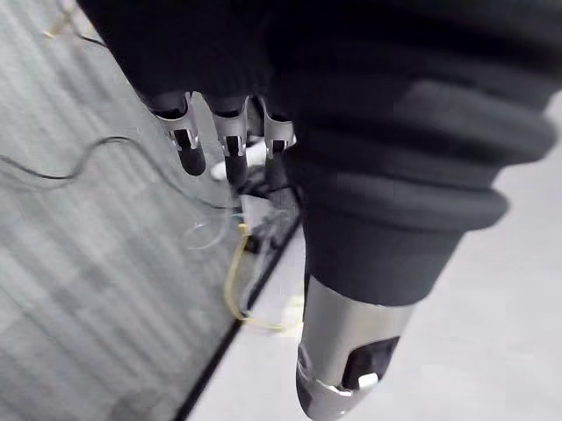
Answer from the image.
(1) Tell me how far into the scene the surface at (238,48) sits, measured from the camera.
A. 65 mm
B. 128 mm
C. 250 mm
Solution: A
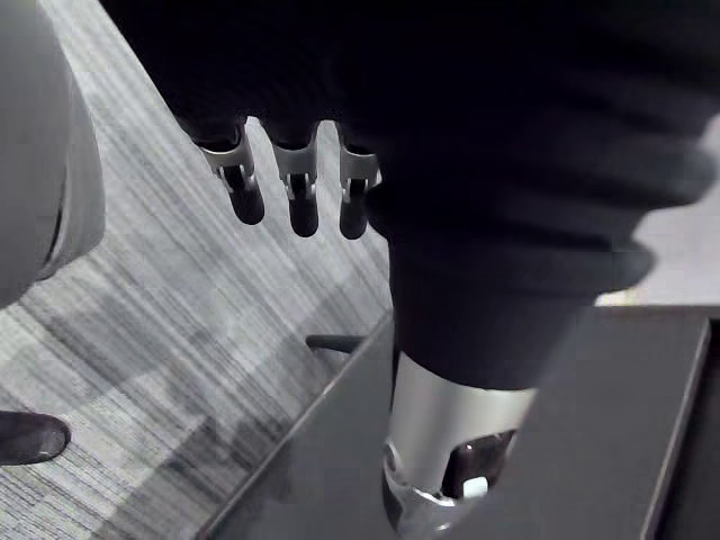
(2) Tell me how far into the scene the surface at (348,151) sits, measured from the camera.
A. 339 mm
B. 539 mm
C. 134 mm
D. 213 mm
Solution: C
